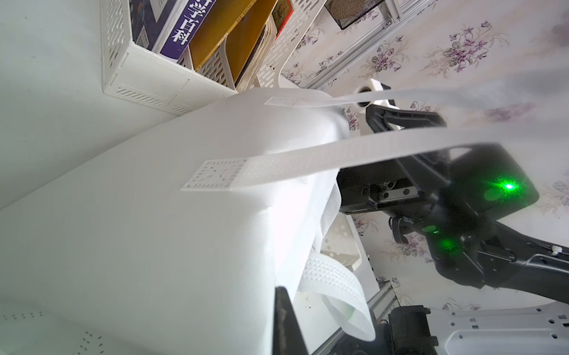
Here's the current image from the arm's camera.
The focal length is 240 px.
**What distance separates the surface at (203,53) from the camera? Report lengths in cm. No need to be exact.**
Estimated at 31 cm.

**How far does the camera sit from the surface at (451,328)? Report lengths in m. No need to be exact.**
Estimated at 0.42 m.

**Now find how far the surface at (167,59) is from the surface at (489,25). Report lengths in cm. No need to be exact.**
That's roughly 91 cm.

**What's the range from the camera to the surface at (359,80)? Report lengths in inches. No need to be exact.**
Depth: 36 in.

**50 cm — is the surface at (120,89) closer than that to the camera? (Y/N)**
Y

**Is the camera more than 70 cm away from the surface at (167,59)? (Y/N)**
N

